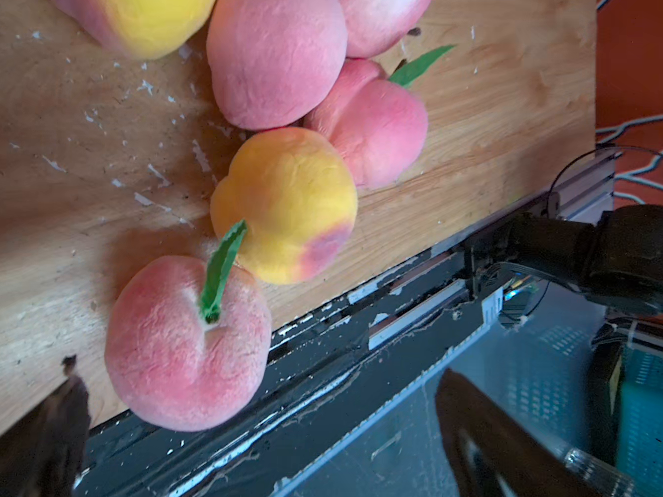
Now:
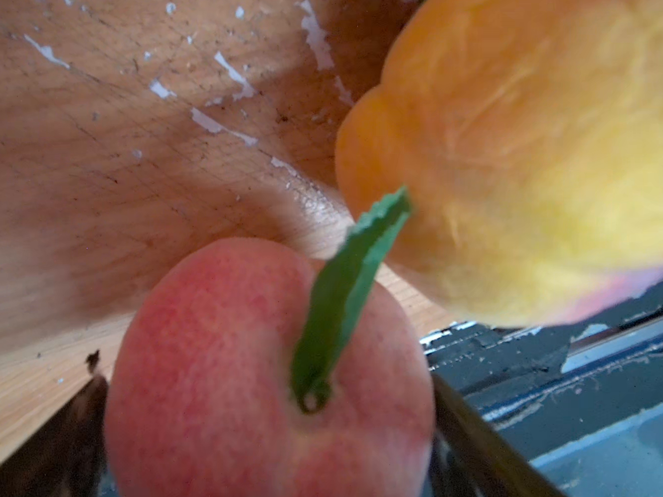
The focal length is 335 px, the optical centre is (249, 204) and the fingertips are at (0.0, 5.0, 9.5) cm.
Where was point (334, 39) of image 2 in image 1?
[210, 157]
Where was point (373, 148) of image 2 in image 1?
[226, 207]
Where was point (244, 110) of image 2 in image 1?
[163, 193]
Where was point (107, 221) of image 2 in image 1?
[79, 260]
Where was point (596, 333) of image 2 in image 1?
[382, 320]
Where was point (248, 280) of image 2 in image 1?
[177, 270]
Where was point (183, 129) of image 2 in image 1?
[129, 203]
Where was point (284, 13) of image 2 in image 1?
[184, 145]
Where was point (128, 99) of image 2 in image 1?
[98, 188]
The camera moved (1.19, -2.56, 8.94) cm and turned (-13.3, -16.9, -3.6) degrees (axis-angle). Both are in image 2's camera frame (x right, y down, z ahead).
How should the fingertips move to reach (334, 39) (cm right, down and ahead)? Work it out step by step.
Same point in image 1: (210, 157)
Lens distortion: small, but non-square pixels can throw off triangulation
Estimated depth ≈ 10.6 cm
Right of the camera ≈ 2.7 cm
Down from the camera ≈ -4.9 cm
From the fingertips = (right, down, depth) - fingertips = (2.7, -4.9, 10.6) - (0.0, 5.0, 9.5) = (2.7, -9.9, 1.1) cm
Would closing now pinch that exact spot? no
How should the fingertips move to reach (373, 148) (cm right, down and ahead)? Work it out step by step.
Same point in image 1: (226, 207)
Lens distortion: small
With the camera's turn undone = (226, 207) rotated by (13.3, 16.9, 3.6) degrees = (330, 128)
Parallax in x = 330 - 373 = -43 px
Pixels from centre = 330 - 249 = 81 px
Depth = (focal length × move right - pixels from centre × move ahead) / parallax = (335 × 1.19 - 81 × 8.94) / (-43) = (398.65 - 724.14) / (-43) = -325.49 / (-43) = 7.6 cm
Right of the camera = (x - centre x) × depth / focal length = (373 - 249) × 7.6 / 335 = 2.8 cm
Down from the camera = (y - centre y) × depth / focal length = (148 - 204) × 7.6 / 335 = -1.3 cm
From the fingertips = (right, down, depth) - fingertips = (2.8, -1.3, 7.6) - (0.0, 5.0, 9.5) = (2.8, -6.3, -1.9) cm
Would closing now pinch that exact spot? no
